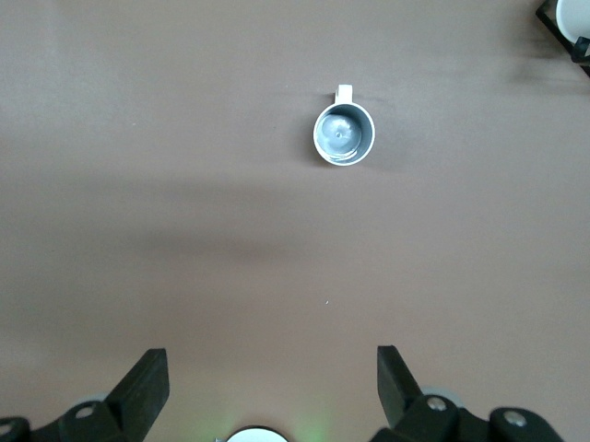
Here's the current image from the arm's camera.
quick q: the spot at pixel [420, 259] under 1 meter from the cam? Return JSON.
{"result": true}
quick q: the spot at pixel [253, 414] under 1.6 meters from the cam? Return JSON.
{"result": true}
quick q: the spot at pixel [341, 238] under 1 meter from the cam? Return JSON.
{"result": true}
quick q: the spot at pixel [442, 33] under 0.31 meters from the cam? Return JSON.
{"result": false}
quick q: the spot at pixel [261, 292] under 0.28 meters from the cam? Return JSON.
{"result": false}
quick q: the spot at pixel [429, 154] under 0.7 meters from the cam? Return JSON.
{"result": true}
